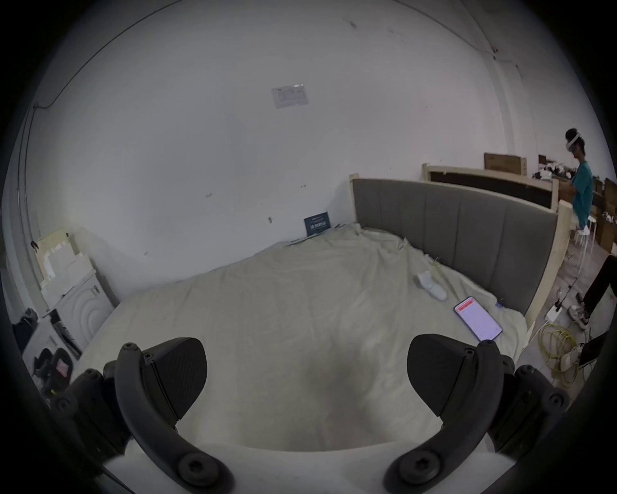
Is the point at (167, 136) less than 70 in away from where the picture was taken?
Yes.
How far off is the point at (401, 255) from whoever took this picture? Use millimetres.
710 mm.
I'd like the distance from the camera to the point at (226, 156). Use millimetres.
980 mm.
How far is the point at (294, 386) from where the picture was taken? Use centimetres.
36.2 cm.
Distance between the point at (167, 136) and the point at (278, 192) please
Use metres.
0.875 m.
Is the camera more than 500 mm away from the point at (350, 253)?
Yes.
